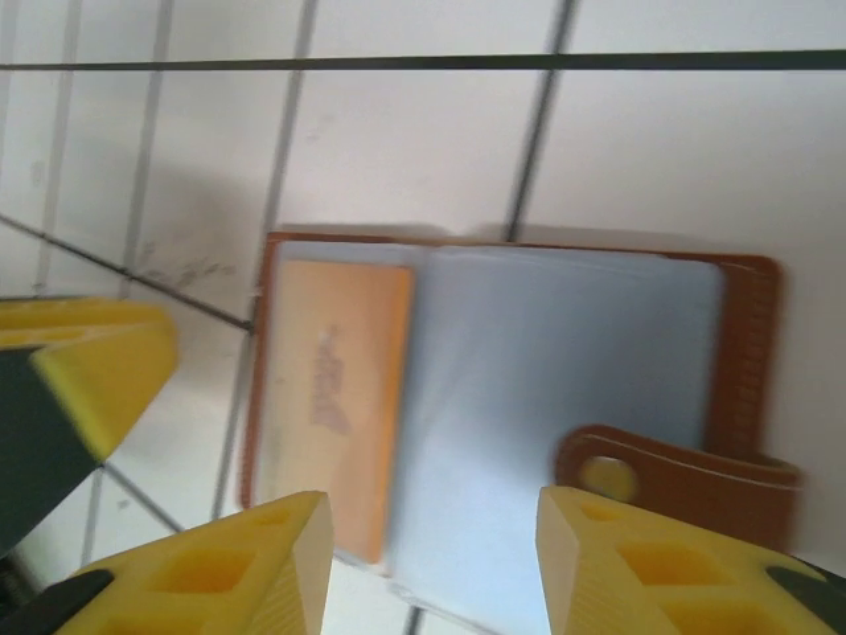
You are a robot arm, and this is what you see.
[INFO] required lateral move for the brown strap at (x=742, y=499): right
